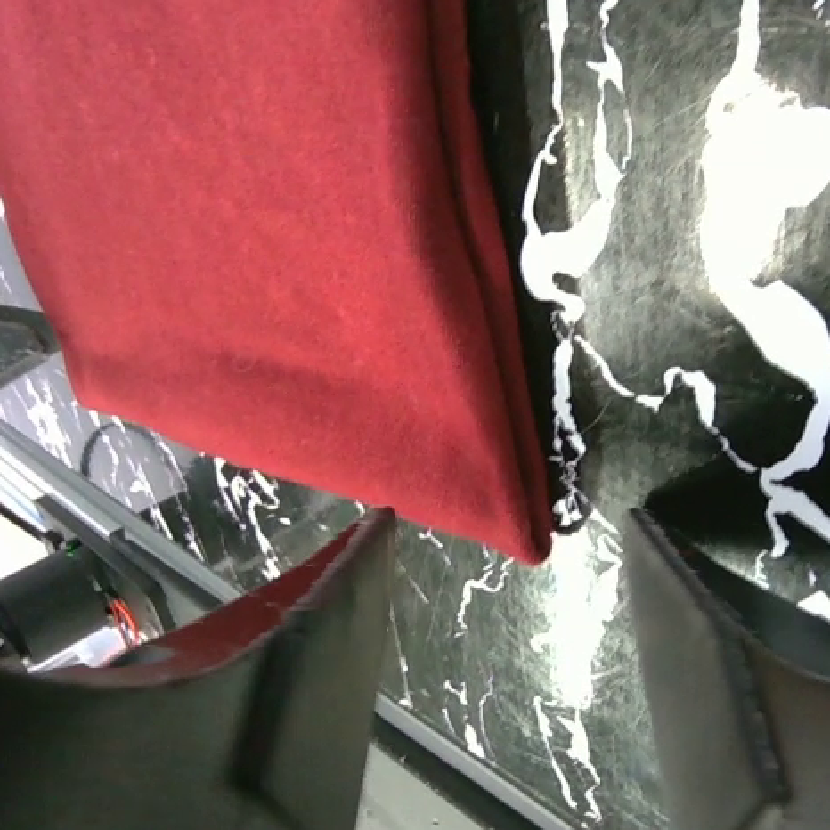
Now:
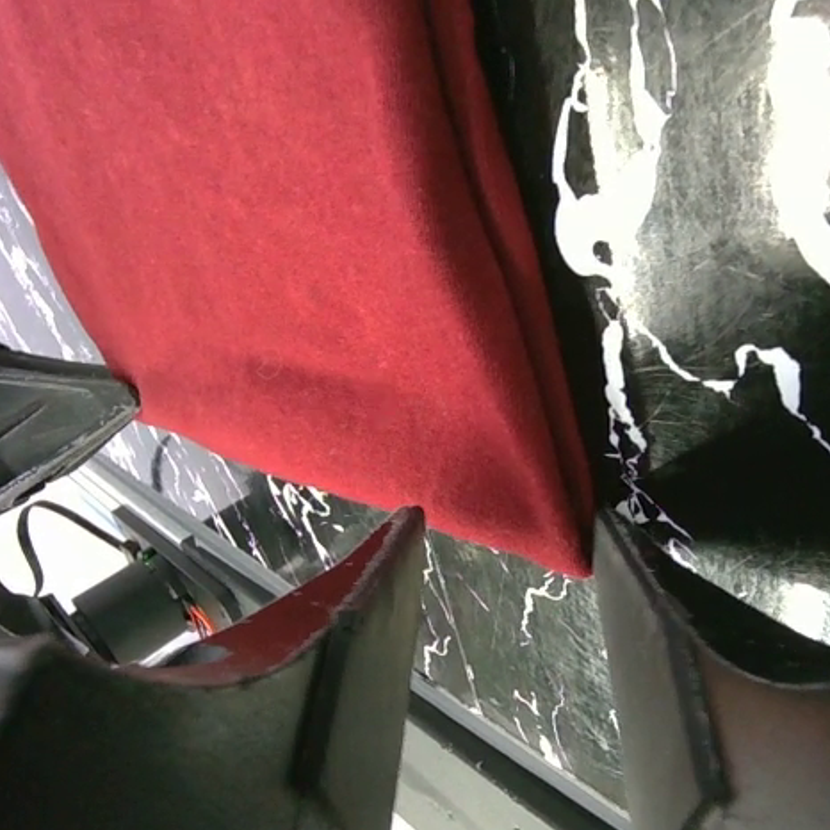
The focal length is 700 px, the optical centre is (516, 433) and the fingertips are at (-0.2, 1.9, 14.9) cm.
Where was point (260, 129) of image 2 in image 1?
[263, 140]
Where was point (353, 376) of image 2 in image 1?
[328, 372]
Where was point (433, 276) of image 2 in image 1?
[417, 283]
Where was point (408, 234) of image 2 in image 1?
[398, 244]
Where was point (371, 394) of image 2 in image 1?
[345, 389]
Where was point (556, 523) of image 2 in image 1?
[511, 513]
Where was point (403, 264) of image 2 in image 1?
[389, 270]
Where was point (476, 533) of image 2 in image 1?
[440, 519]
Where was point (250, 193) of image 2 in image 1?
[243, 197]
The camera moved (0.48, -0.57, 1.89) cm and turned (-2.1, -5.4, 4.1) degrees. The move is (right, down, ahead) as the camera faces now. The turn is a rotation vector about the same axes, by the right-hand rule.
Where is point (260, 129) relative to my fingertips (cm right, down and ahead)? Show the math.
Same point in image 1: (263, 140)
Lens distortion: small
Corrected for the turn = (263, 140) rotated by (2.1, 5.4, -4.1) degrees = (311, 135)
Shift in x = 311 − 260 = 51 px
Pixels from centre = 311 − 516 = -205 px
Depth = (focal length × move right − pixels from centre × move ahead) / shift = (700 × 0.48 − (-205) × 1.89) / 51 = (336 − (-387.45)) / 51 = 723.45 / 51 = 14.2 cm
Right of the camera = (x − centre x) × depth / focal length = (260 − 516) × 14.2 / 700 = -5.2 cm
Down from the camera = (y − centre y) × depth / focal length = (129 − 433) × 14.2 / 700 = -6.2 cm
Offset = (right, down, depth) − fingertips = (-5.2, -6.2, 14.2) − (-0.2, 1.9, 14.9) = (-5.0, -8.1, -0.7) cm
Would closing now pinch that exact spot? no
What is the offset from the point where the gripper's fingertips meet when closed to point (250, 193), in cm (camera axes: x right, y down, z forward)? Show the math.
Same point in image 1: (243, 197)
Lens distortion: small
Corrected for the turn = (243, 197) rotated by (2.1, 5.4, -4.1) degrees = (297, 194)
Shift in x = 297 − 250 = 47 px
Pixels from centre = 297 − 516 = -219 px
Depth = (focal length × move right − pixels from centre × move ahead) / shift = (700 × 0.48 − (-219) × 1.89) / 47 = (336 − (-413.91)) / 47 = 749.91 / 47 = 16.0 cm
Right of the camera = (x − centre x) × depth / focal length = (250 − 516) × 16.0 / 700 = -6.1 cm
Down from the camera = (y − centre y) × depth / focal length = (193 − 433) × 16.0 / 700 = -5.5 cm
Offset = (right, down, depth) − fingertips = (-6.1, -5.5, 16.0) − (-0.2, 1.9, 14.9) = (-5.9, -7.4, 1.1) cm
Would closing now pinch that exact spot? no
